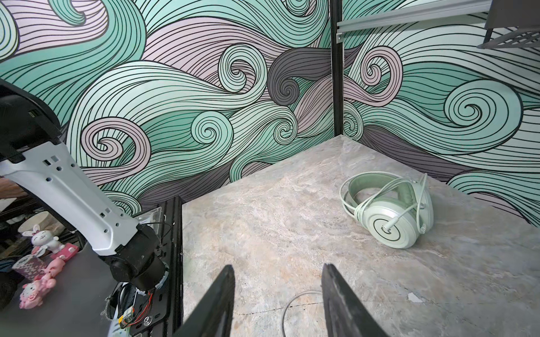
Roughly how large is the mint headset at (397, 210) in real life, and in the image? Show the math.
Physical span: about 19.2 cm
Endpoints: (345, 210), (432, 210)
Span in the image = 432 - 345 = 87 px
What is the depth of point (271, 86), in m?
0.70
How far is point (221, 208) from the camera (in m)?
0.62
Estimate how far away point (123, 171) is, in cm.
62.0
